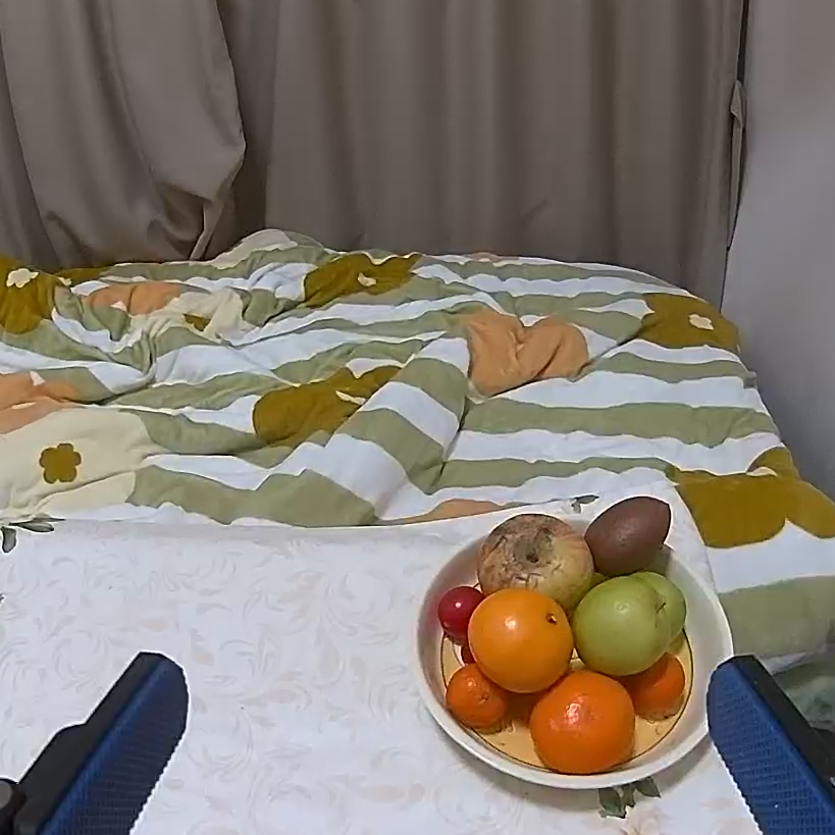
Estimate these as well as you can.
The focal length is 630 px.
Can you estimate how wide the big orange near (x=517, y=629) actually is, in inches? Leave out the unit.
2.2
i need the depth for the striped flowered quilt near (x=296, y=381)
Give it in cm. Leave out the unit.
92.9
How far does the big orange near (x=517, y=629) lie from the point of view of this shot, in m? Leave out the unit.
0.318
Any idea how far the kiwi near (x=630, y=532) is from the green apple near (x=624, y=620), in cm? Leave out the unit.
7.9
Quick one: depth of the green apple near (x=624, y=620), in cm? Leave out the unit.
31.7
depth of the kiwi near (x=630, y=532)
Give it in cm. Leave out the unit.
38.1
